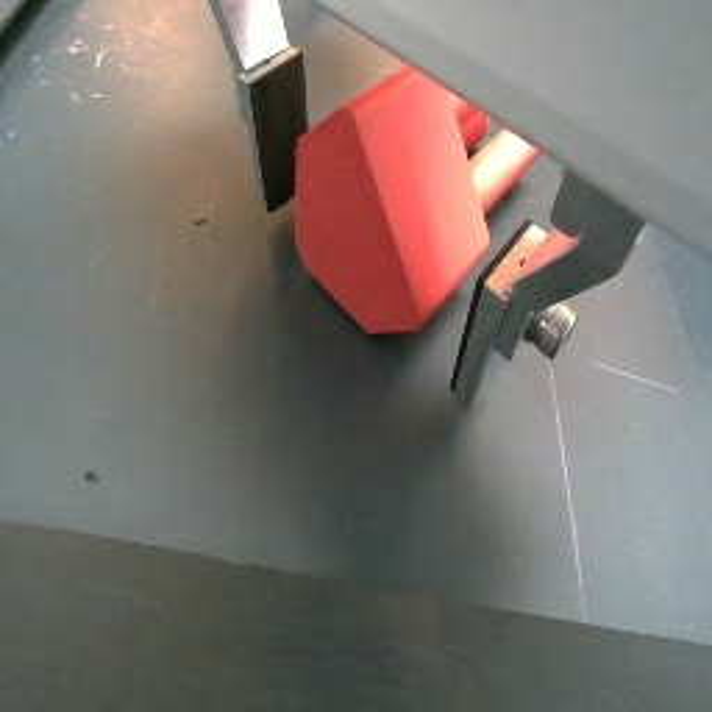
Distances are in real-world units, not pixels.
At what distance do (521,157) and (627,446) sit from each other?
89mm

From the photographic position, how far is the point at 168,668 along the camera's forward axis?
0.254ft

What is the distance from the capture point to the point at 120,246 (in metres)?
0.164

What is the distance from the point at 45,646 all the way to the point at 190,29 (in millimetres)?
233

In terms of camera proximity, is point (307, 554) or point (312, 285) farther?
point (312, 285)

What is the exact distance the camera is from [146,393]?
0.138 meters

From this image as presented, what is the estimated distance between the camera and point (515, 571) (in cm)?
12.2

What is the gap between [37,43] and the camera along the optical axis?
21.8 centimetres

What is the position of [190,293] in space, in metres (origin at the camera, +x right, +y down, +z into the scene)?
(-0.057, -0.017, 0.157)

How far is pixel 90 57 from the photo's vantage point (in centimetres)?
21.5

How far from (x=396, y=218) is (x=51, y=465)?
0.375 feet

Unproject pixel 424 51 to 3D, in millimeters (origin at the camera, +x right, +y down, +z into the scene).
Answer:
(13, -39, 73)

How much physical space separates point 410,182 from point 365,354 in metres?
0.046

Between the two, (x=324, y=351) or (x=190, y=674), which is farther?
(x=324, y=351)

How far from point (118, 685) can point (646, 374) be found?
0.563ft

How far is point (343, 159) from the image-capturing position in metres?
0.122

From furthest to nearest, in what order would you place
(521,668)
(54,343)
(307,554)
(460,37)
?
1. (54,343)
2. (307,554)
3. (521,668)
4. (460,37)

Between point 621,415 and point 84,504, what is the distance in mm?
170

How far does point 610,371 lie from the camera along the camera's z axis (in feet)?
0.505

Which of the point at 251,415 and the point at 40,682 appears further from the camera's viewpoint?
the point at 251,415

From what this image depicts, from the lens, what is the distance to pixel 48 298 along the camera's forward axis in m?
0.152

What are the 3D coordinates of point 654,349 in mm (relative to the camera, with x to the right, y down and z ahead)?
(114, -2, 160)

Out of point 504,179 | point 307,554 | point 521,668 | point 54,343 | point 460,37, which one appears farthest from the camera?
point 504,179
